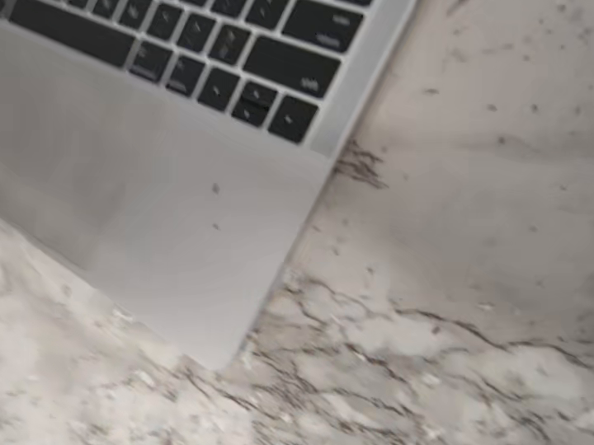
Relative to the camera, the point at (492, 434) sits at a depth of 8 in.
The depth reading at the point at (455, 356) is 8 in.
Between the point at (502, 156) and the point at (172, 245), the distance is 5 in.
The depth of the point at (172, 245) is 10 in.
